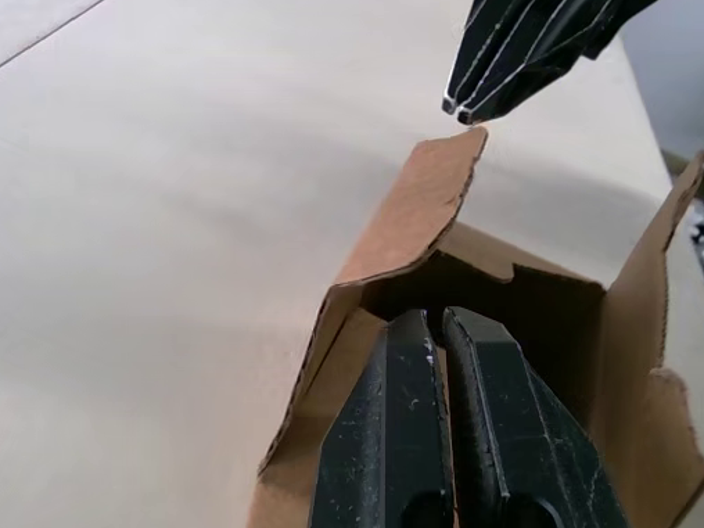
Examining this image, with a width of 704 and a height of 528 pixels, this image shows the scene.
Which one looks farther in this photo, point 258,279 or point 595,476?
point 258,279

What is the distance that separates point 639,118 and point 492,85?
35.1 centimetres

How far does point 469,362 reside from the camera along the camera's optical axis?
7.2 centimetres

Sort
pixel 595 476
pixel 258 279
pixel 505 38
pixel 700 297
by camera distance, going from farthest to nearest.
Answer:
pixel 700 297, pixel 258 279, pixel 505 38, pixel 595 476

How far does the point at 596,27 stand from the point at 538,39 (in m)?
0.022

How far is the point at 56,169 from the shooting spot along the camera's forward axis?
0.671 ft

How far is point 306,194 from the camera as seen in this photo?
23.6 centimetres

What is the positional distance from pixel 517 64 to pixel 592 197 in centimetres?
21.0

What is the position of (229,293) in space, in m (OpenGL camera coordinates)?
(-0.043, -0.010, -0.193)

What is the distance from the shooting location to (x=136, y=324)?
17.5cm

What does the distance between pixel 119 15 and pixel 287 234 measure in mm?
158

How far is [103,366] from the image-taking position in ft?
0.531

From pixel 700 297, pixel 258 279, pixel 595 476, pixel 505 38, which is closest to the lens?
pixel 595 476

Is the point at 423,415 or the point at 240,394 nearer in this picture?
the point at 423,415

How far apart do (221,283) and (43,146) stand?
8.7cm

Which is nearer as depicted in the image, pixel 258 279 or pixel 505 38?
pixel 505 38

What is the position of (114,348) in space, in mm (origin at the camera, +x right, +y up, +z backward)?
(-71, -25, -167)

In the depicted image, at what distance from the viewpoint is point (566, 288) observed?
0.159 metres

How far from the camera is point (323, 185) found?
24.4cm

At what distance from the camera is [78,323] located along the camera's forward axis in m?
0.169

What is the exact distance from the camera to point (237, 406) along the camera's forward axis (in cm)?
16.5

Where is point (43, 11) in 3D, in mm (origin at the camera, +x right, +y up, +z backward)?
(-142, 116, -262)

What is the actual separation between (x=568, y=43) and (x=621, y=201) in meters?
0.216
